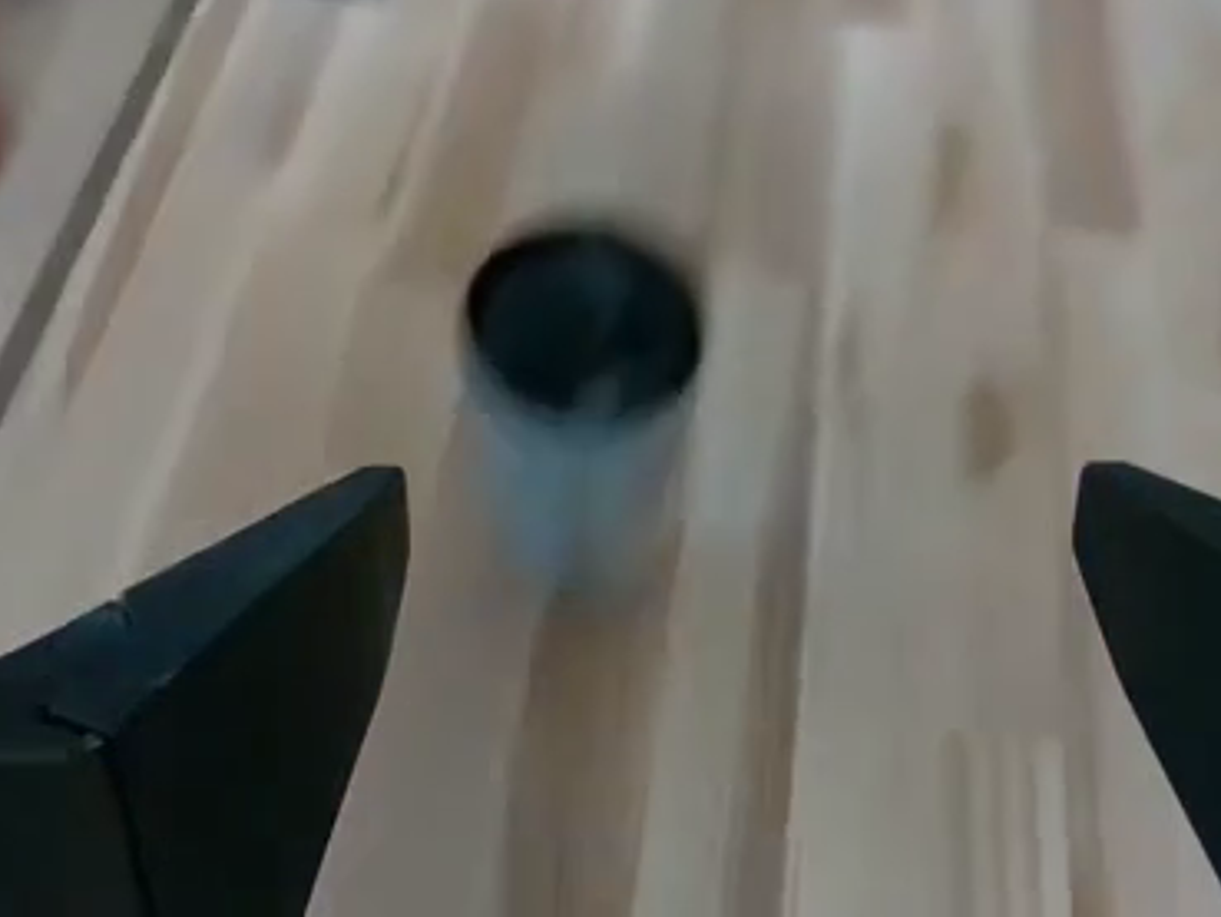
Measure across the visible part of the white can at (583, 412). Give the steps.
Physical span ≈ 5.0 cm
Edge pixels: (471, 412), (686, 412)
Apparent span = 686 - 471 = 215 px
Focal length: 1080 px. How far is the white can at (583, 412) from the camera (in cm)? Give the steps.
Distance from the camera = focal length · physical span / apparent span = 1080 · 5.0 / 215 = 25.1 cm
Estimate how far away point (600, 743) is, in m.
0.342
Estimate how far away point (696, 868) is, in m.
0.326
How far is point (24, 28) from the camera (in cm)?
27.6
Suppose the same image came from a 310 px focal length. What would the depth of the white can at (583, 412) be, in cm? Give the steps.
Distance from the camera = focal length · physical span / apparent span = 310 · 5.0 / 215 = 7.2 cm
